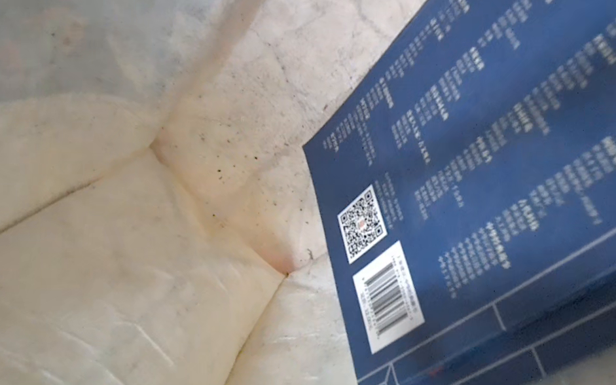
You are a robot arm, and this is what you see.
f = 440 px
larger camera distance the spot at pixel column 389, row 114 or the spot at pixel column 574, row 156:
the spot at pixel column 389, row 114
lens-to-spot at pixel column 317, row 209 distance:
24.0 centimetres
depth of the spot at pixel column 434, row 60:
18.1 centimetres
